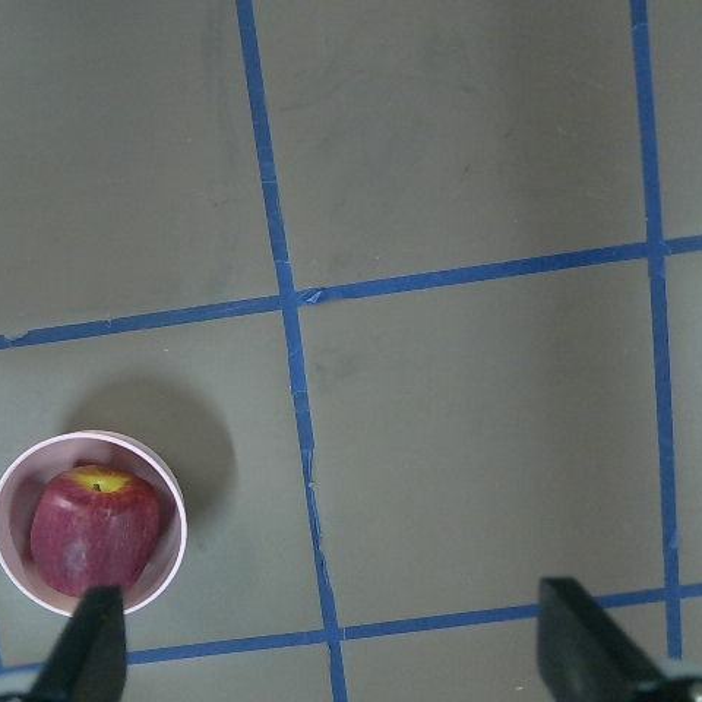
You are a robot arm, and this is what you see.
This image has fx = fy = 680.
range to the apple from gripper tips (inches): 11
